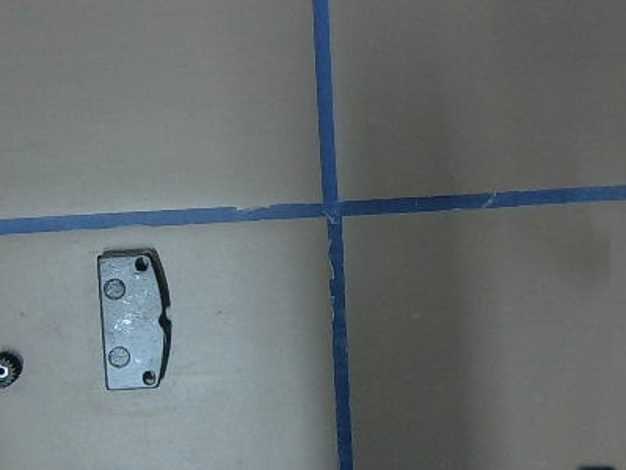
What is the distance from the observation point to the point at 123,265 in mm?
467

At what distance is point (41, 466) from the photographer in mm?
487

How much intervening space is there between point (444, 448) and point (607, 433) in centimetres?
11.1

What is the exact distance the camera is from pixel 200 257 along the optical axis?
479mm

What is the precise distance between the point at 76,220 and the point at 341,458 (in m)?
0.238

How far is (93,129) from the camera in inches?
18.42

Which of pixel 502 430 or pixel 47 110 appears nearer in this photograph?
pixel 47 110

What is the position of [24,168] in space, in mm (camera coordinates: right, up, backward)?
(-188, 43, -469)

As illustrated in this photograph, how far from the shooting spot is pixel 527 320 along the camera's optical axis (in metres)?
0.491

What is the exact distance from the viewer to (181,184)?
0.474 metres

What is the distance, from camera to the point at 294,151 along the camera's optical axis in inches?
18.69

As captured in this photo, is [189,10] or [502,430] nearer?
[189,10]

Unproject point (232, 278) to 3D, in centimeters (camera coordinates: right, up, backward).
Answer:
(-5.3, -2.9, -48.1)

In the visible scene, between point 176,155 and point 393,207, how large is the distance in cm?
14.6

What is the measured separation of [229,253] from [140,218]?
0.063 metres

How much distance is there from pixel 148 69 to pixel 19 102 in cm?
8.6

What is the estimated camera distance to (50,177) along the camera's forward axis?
470mm

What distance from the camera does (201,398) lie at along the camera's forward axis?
48.7 cm

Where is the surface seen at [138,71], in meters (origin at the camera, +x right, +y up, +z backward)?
(-0.113, 0.106, -0.466)

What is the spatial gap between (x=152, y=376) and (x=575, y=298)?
284mm
